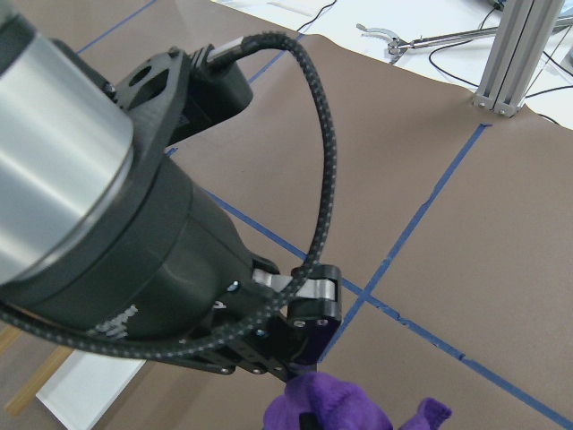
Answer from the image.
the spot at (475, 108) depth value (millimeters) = 667
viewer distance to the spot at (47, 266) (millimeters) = 138
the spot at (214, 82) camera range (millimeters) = 197
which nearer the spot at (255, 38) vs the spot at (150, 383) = spot at (255, 38)
